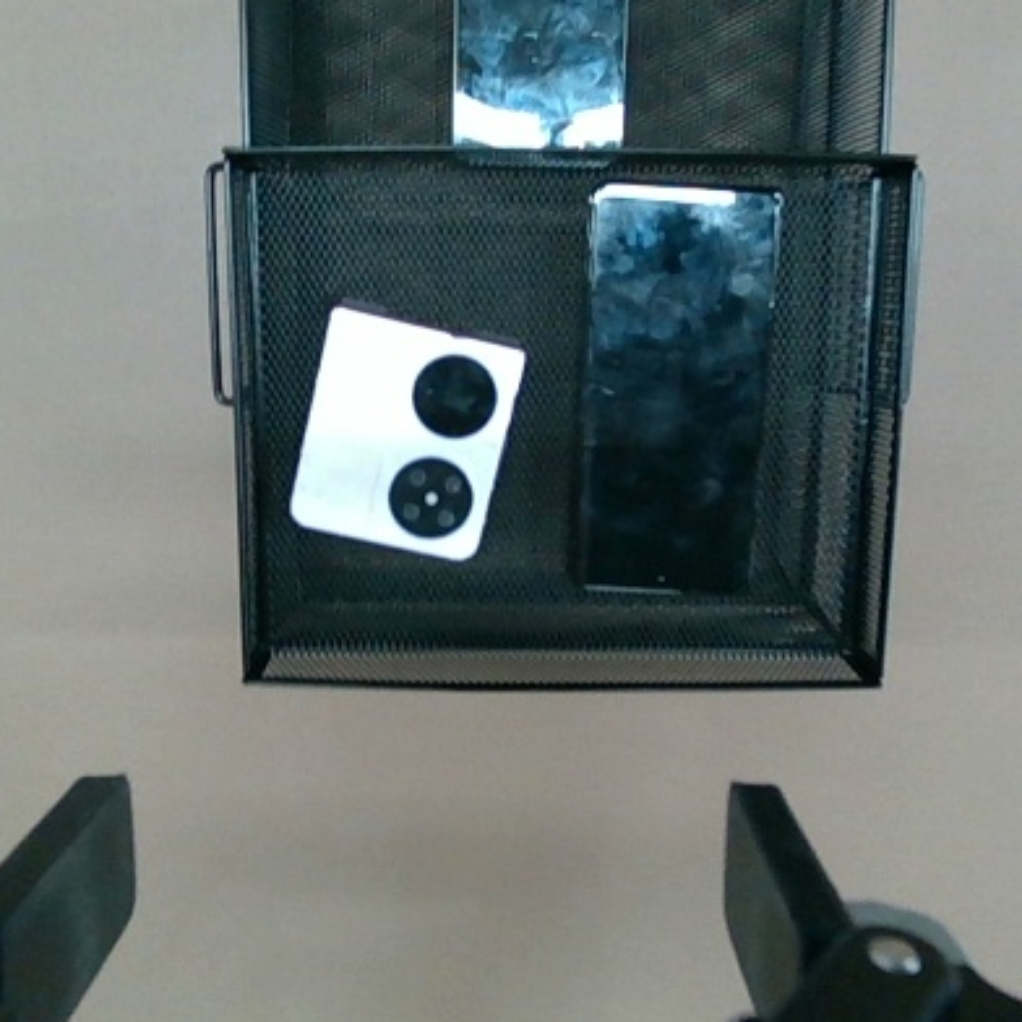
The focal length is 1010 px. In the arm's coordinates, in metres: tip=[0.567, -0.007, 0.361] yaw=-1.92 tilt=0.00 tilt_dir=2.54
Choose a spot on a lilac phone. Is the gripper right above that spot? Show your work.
Lilac phone: pixel (410, 434)
Spot straight below the gripper: (471, 522)
Error right in the image ≈ -0.022 m
Error up in the image ≈ 0.035 m
Image right, in the arm's axes = (cos(yaw), sin(yaw)) = (cos(-1.92), sin(-1.92)) = (-0.342, -0.940)
Image up, in the arm's axes = (-sin(yaw), cos(yaw)) = (0.940, -0.342)
Move = error right · image right + error up · image up = -0.022 · (-0.342, -0.940) + 0.035 · (0.940, -0.342) = (0.040, 0.009) m
New position = tip + move = (0.567, -0.007) + (0.040, 0.009) = (0.607, 0.002) m
Distance to move = √(0.040² + 0.009²) = 0.041 m
Lined up (within 0.02 m)? 0.041 ≥ 0.02, so no
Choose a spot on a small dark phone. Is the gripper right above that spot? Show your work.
Small dark phone: pixel (540, 56)
Spot straight below the gripper: (471, 522)
Error right in the image ≈ 0.031 m
Error up in the image ≈ 0.189 m
Image right, in the arm's axes = (cos(yaw), sin(yaw)) = (cos(-1.92), sin(-1.92)) = (-0.342, -0.940)
Image up, in the arm's axes = (-sin(yaw), cos(yaw)) = (0.940, -0.342)
Move = error right · image right + error up · image up = 0.031 · (-0.342, -0.940) + 0.189 · (0.940, -0.342) = (0.167, -0.094) m
New position = tip + move = (0.567, -0.007) + (0.167, -0.094) = (0.734, -0.101) m
Distance to move = √(0.167² + (-0.094)²) = 0.192 m
Lined up (within 0.02 m)? 0.192 ≥ 0.02, so no
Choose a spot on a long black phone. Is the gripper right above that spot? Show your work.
Long black phone: pixel (676, 389)
Spot straight below the gripper: (471, 522)
Error right in the image ≈ 0.079 m
Error up in the image ≈ 0.050 m
Image right, in the arm's axes = (cos(yaw), sin(yaw)) = (cos(-1.92), sin(-1.92)) = (-0.342, -0.940)
Image up, in the arm's axes = (-sin(yaw), cos(yaw)) = (0.940, -0.342)
Move = error right · image right + error up · image up = 0.079 · (-0.342, -0.940) + 0.050 · (0.940, -0.342) = (0.020, -0.091) m
New position = tip + move = (0.567, -0.007) + (0.020, -0.091) = (0.587, -0.098) m
Distance to move = √(0.020² + (-0.091)²) = 0.093 m
Lined up (within 0.02 m)? 0.093 ≥ 0.02, so no
